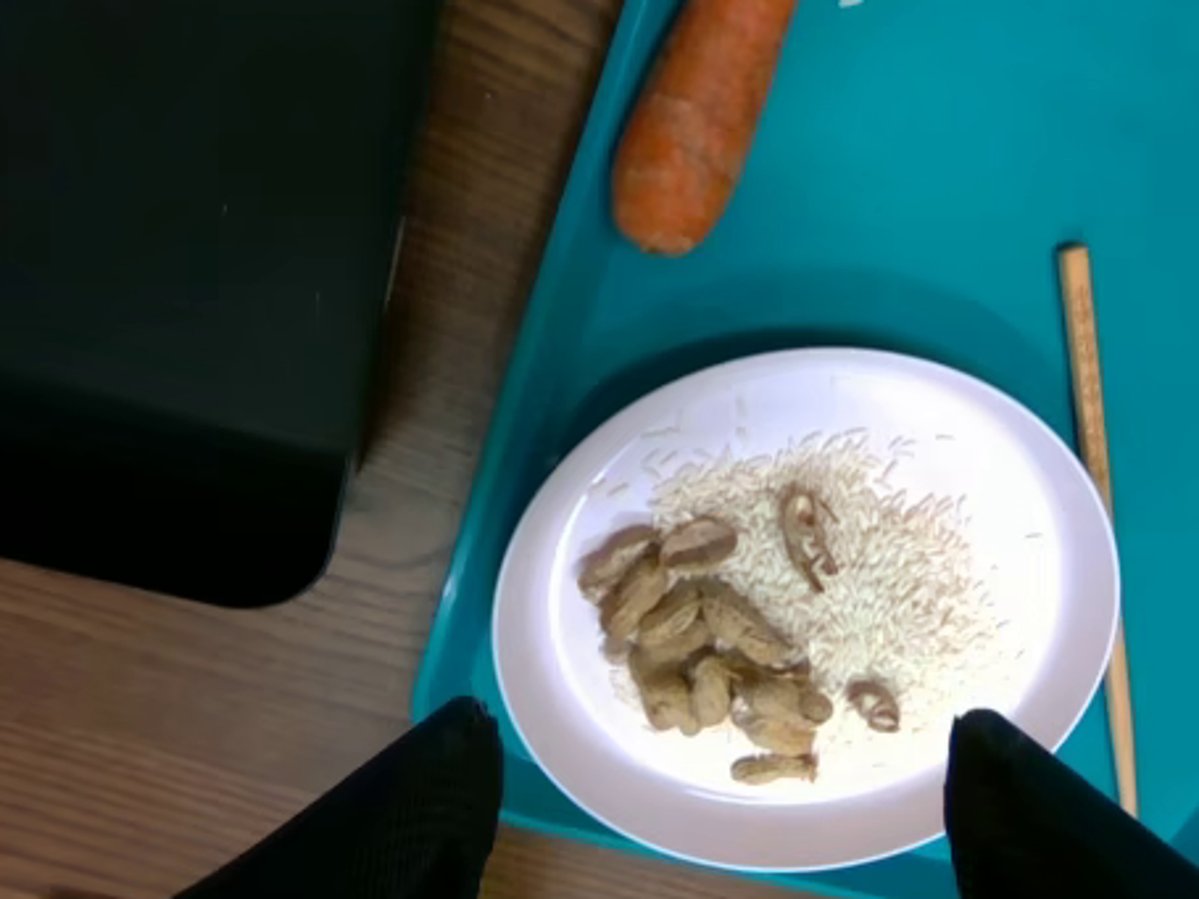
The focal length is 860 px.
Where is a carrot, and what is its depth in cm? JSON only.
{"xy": [686, 138], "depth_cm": 18.8}
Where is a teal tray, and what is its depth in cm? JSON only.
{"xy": [1150, 109], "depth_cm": 21.6}
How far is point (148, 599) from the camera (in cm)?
25.8
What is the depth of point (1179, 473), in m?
0.260
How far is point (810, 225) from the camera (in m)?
0.222
